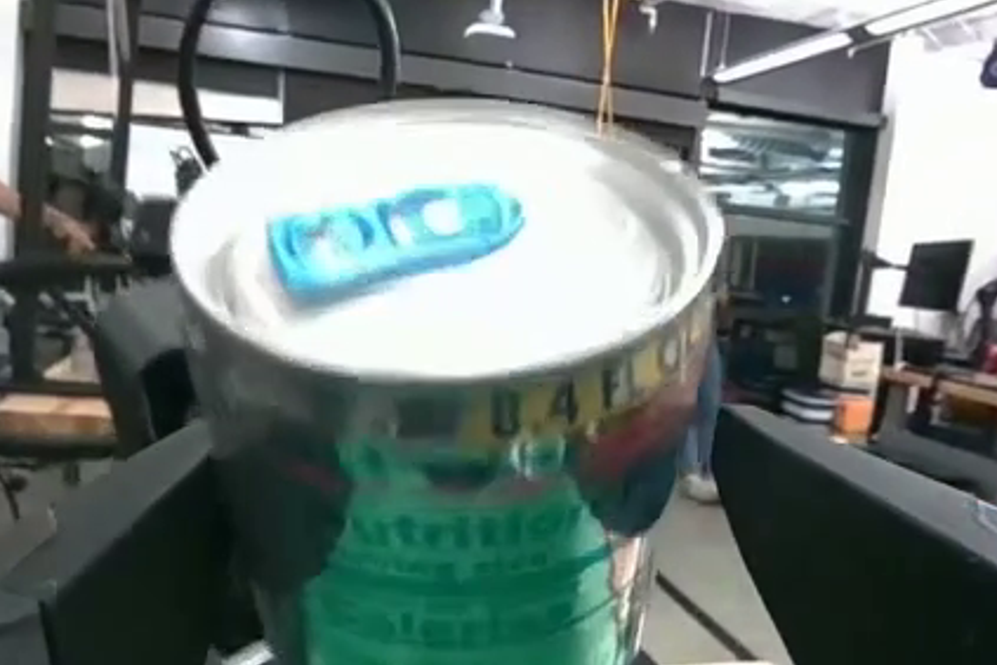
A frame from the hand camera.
The gap from the gripper tips to the silver can at (451, 406) is around 0.04 metres.
